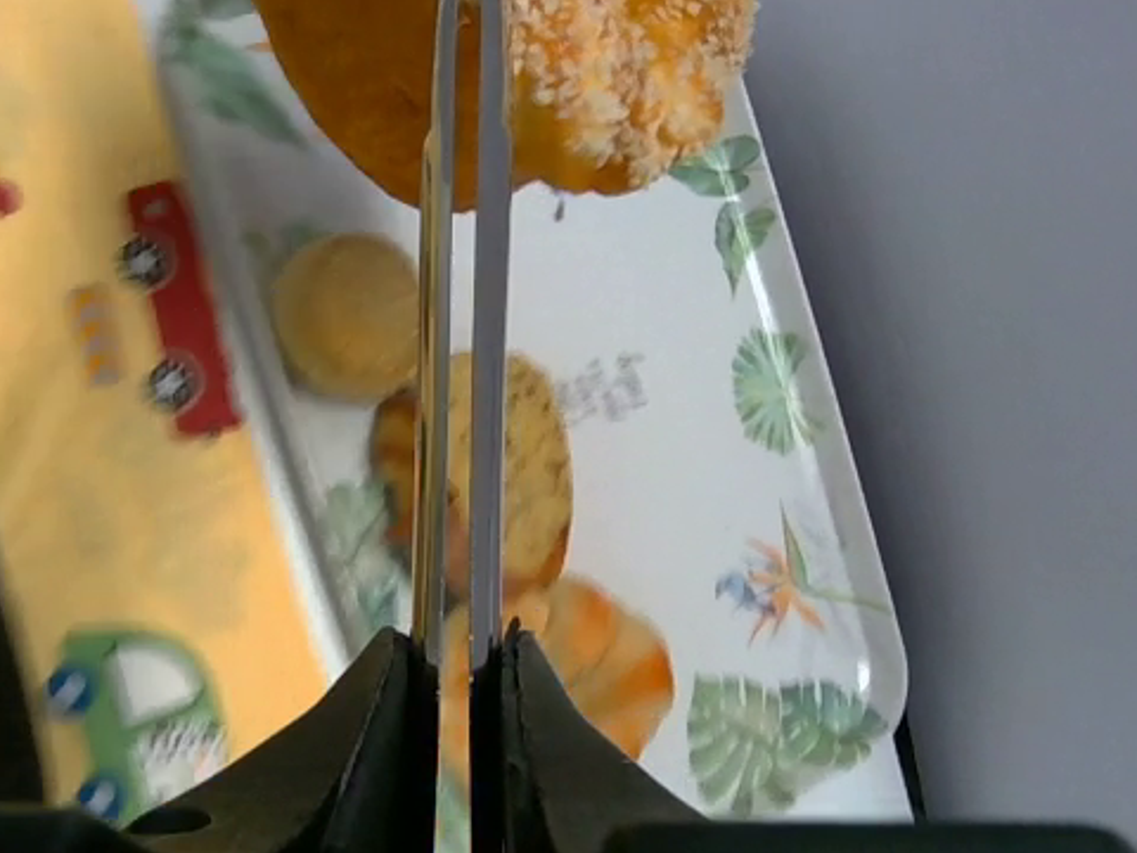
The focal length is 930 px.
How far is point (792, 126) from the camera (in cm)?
51.9
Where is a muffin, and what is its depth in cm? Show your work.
Location: (347, 292)
Endpoints: (345, 235), (345, 399)
Span in pixels = 399 - 235 = 164 px
Real span ~ 6.3 cm
Depth = focal length * real span / span in pixels = 930 * 6.3 / 164 = 35.7 cm
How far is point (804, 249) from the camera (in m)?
0.534
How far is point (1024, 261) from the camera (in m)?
0.430
